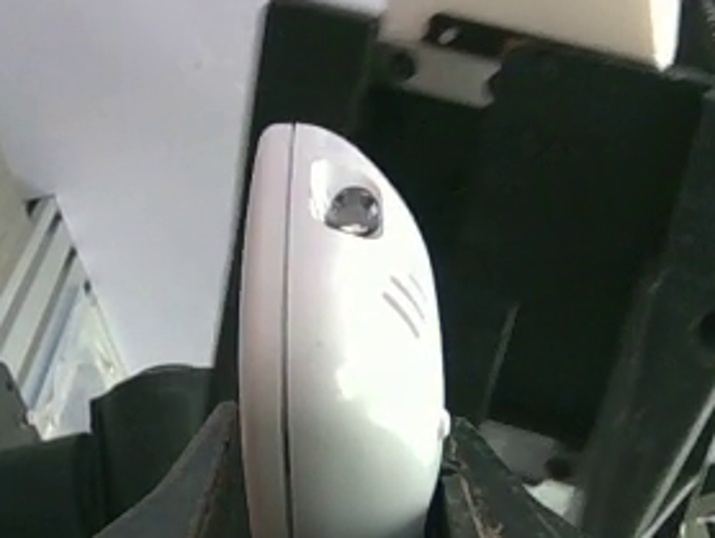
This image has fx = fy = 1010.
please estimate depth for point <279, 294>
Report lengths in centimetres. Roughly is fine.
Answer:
Close to 9 cm.
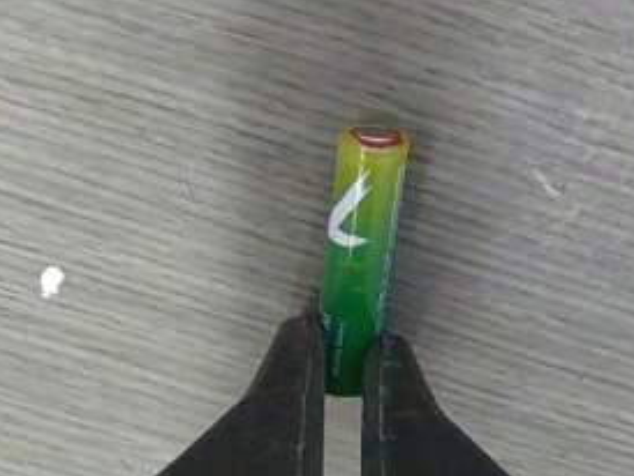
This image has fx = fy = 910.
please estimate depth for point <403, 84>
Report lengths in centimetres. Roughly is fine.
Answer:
Close to 13 cm.
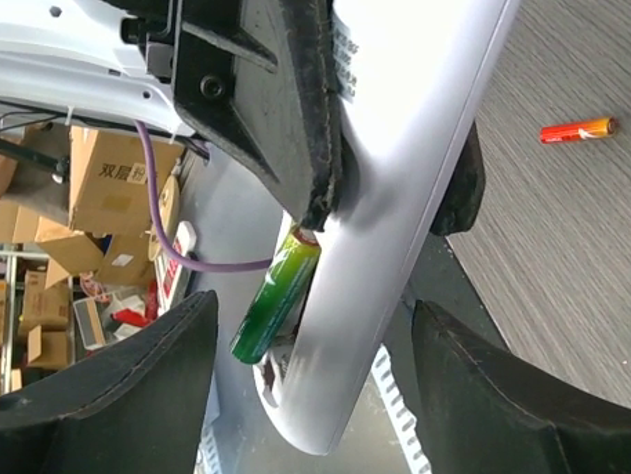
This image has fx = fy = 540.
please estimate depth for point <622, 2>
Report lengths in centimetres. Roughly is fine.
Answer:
Close to 29 cm.
